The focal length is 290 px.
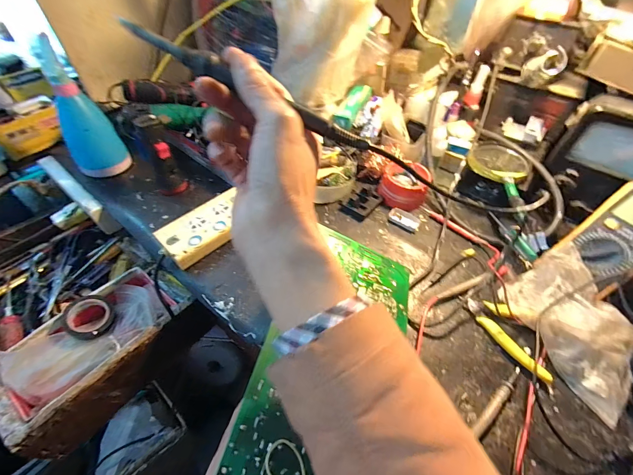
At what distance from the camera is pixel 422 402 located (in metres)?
0.16

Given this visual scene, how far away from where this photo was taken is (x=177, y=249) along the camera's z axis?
1.351 feet

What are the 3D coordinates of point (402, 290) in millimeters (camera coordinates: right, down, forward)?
(112, 68, 379)

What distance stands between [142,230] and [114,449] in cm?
67.4

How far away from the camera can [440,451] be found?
0.15m

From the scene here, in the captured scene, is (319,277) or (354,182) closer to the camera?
(319,277)

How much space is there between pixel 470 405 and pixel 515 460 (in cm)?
5.6

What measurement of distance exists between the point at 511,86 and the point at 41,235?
0.94 meters

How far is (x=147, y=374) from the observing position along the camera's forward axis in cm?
45.9

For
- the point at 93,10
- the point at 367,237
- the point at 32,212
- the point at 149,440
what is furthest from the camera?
the point at 149,440

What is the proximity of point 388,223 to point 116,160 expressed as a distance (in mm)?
515

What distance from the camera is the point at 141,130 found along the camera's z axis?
1.436 feet

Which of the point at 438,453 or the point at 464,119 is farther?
the point at 464,119

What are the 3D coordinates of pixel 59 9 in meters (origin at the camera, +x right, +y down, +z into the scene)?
(-0.415, -0.367, 0.471)

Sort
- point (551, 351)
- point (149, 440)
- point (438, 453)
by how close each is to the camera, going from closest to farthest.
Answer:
1. point (438, 453)
2. point (551, 351)
3. point (149, 440)

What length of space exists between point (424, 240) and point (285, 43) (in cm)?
42.2

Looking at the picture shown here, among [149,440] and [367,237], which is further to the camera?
[149,440]

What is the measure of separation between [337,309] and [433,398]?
0.236 feet

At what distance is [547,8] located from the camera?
1.656 ft

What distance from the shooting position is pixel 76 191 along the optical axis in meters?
0.50

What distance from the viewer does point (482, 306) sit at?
395 millimetres

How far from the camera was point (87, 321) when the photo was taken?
0.46 m

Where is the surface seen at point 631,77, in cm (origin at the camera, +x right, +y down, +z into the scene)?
(43.8, -22.3, 40.6)
